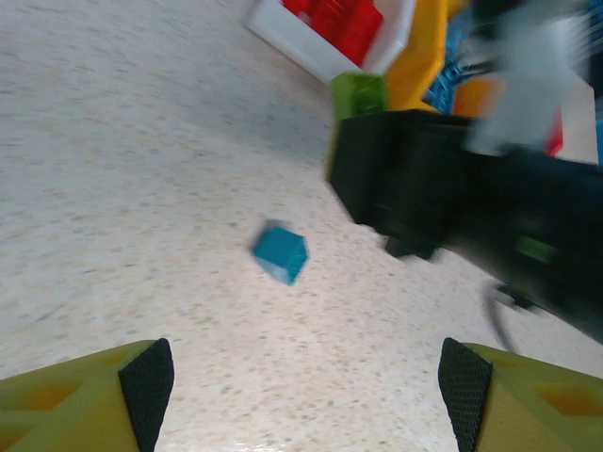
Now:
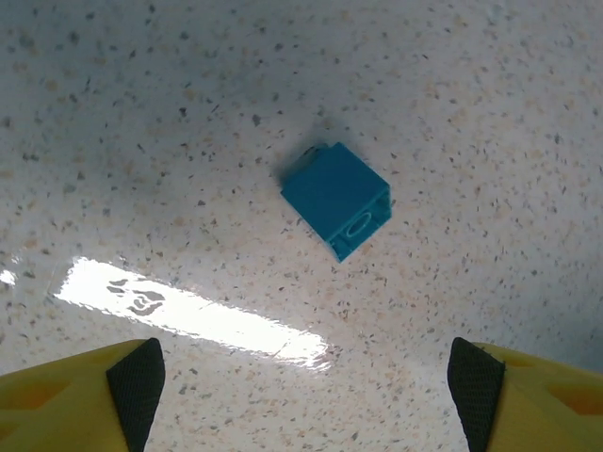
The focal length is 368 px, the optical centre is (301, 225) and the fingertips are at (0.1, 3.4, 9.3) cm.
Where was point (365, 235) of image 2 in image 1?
[299, 269]
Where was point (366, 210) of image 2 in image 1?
[296, 253]
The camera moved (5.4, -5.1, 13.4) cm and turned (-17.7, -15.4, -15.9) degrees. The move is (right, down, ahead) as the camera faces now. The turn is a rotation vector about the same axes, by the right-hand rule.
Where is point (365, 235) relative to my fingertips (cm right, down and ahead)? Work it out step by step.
In image 1: (299, 269)
Lens distortion: small
Without the rotation = (299, 269) rotated by (17.7, 15.4, 15.9) degrees = (404, 167)
Disparity in y = 167 - 235 = -68 px
Pixels from centre = 167 - 225 = -58 px
Depth = (focal length * move down - pixels from centre * move ahead) / disparity = (368 * (-5.1) - (-58) * 13.4) / (-68) = (-1876.8 - (-777.2)) / (-68) = -1099.6 / (-68) = 16.2 cm
Right of the camera = (x - centre x) * depth / focal length = (365 - 301) * 16.2 / 368 = 2.8 cm
Down from the camera = (y - centre y) * depth / focal length = (235 - 225) * 16.2 / 368 = 0.4 cm
Offset = (right, down, depth) - fingertips = (2.8, 0.4, 16.2) - (0.1, 3.4, 9.3) = (2.7, -3.0, 6.9) cm
Would closing now pinch that exact spot? no
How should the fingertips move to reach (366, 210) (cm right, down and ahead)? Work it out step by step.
In image 1: (296, 253)
Lens distortion: small
Without the rotation = (296, 253) rotated by (17.7, 15.4, 15.9) degrees = (406, 149)
Disparity in y = 149 - 210 = -61 px
Pixels from centre = 149 - 225 = -76 px
Depth = (focal length * move down - pixels from centre * move ahead) / disparity = (368 * (-5.1) - (-76) * 13.4) / (-61) = (-1876.8 - (-1018.4)) / (-61) = -858.4 / (-61) = 14.1 cm
Right of the camera = (x - centre x) * depth / focal length = (366 - 301) * 14.1 / 368 = 2.5 cm
Down from the camera = (y - centre y) * depth / focal length = (210 - 225) * 14.1 / 368 = -0.6 cm
Offset = (right, down, depth) - fingertips = (2.5, -0.6, 14.1) - (0.1, 3.4, 9.3) = (2.4, -4.0, 4.8) cm
Would closing now pinch that exact spot? no
